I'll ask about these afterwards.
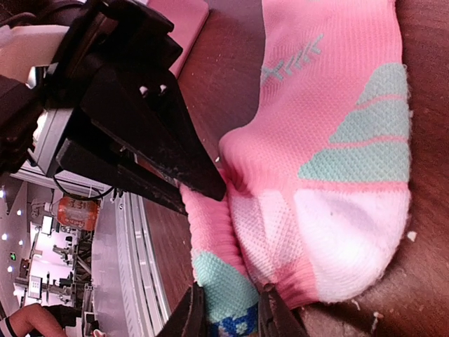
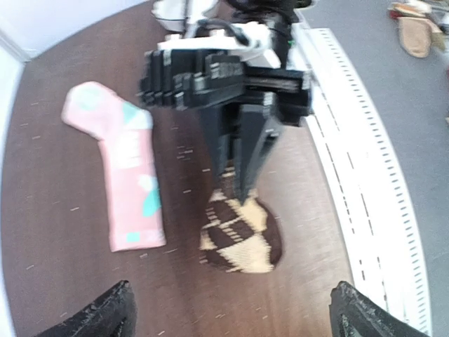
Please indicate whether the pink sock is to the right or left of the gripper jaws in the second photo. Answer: left
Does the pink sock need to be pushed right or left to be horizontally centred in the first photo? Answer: left
